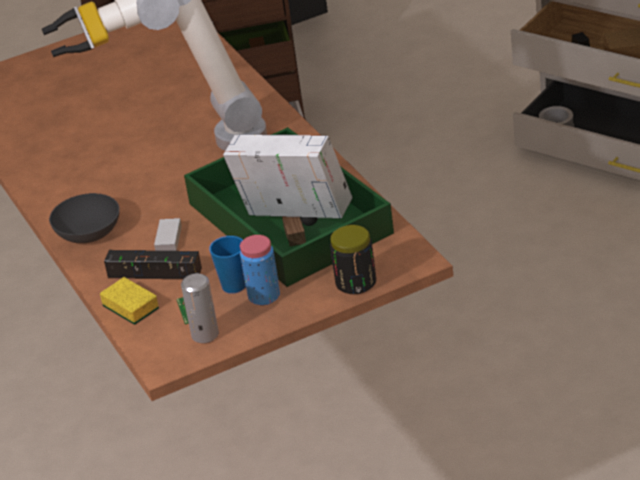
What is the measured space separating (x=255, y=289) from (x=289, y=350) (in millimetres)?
1264

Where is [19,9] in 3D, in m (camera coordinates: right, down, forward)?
(-1.035, -0.794, 6.573)

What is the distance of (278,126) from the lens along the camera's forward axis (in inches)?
165.88

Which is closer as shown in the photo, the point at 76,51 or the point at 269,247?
the point at 269,247

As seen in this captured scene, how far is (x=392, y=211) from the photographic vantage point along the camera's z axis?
390.6cm

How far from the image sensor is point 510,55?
595.9cm

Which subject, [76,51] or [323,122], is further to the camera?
[323,122]

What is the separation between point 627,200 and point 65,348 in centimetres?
159.2

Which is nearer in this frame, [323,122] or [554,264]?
[554,264]

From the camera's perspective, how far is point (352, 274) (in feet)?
12.018

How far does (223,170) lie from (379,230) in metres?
0.398

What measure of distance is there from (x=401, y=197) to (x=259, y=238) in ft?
5.877

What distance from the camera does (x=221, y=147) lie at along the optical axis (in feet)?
13.636

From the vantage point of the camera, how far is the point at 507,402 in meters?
4.669

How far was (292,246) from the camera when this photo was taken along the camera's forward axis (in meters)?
3.845

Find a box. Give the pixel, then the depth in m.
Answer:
(152,264), 3.792 m

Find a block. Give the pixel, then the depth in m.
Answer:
(294, 230), 3.832 m

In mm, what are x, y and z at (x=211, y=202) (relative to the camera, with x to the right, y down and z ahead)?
(-222, -77, 3898)

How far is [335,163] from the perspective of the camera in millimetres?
3759
